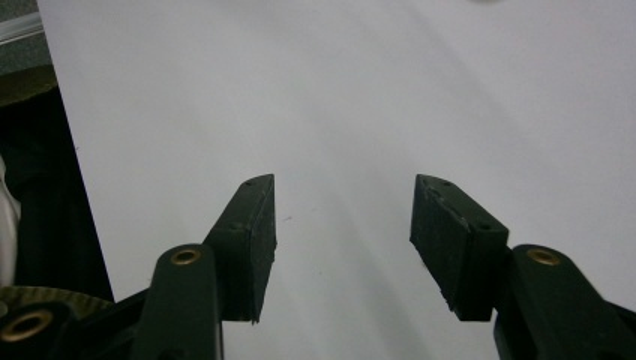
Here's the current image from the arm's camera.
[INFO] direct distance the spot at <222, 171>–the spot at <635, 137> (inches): 12.4
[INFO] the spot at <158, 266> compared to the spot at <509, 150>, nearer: spot at <158, 266>
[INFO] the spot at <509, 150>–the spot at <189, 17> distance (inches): 11.7
